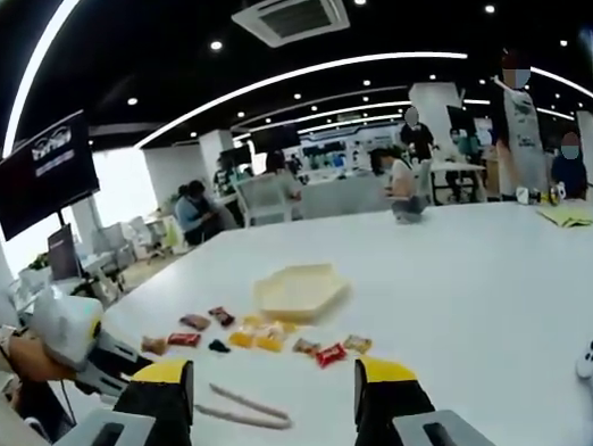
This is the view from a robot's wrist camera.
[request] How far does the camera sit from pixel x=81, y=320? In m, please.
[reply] 0.14 metres
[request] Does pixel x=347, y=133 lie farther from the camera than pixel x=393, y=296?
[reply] yes
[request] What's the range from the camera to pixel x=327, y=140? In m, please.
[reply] 5.54 metres
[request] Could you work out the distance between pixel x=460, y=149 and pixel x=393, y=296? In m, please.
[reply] 3.66 metres
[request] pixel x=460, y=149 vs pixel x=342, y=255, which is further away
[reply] pixel x=460, y=149
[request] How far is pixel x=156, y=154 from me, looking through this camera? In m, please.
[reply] 5.10 metres
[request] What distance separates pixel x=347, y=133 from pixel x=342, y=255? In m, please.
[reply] 5.45 metres
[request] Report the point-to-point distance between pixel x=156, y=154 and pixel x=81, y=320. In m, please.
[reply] 6.21 metres
